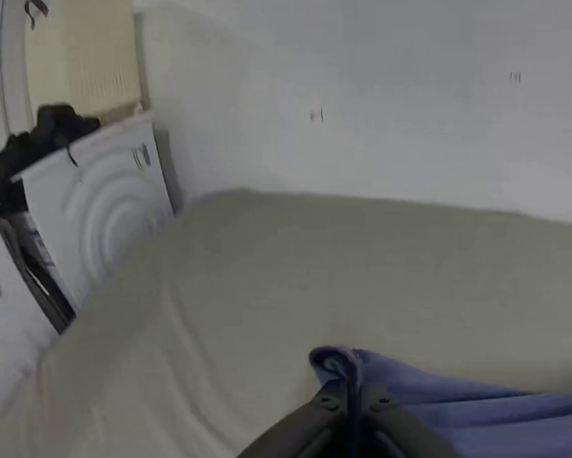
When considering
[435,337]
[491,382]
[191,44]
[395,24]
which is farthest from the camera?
[191,44]

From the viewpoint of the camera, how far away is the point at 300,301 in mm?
557

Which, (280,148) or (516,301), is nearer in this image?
(516,301)

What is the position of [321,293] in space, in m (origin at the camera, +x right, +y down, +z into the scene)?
(0.068, 0.128, 0.568)

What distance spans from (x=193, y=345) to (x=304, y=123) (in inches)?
30.35

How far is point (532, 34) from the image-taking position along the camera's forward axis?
55.7cm

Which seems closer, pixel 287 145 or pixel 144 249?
pixel 144 249

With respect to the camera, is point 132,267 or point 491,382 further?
point 132,267

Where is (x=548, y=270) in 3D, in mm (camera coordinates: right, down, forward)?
(646, 88, 518)

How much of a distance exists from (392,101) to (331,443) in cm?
95.3

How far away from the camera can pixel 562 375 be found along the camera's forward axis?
0.938ft

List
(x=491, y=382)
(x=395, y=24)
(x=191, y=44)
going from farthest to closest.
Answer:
1. (x=191, y=44)
2. (x=395, y=24)
3. (x=491, y=382)

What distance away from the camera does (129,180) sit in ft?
2.99

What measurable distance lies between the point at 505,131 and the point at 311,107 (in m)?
0.65

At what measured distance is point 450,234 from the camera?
2.330ft

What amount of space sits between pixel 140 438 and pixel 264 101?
3.227 feet

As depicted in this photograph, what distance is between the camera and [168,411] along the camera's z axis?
0.38 meters

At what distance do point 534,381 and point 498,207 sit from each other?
0.75 meters

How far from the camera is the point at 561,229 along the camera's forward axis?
68.3 centimetres

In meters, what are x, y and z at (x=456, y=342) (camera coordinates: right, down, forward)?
(0.282, 0.191, 0.408)

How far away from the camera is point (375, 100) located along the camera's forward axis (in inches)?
33.64

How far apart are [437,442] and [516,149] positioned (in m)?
1.05

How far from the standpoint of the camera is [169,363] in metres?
0.46
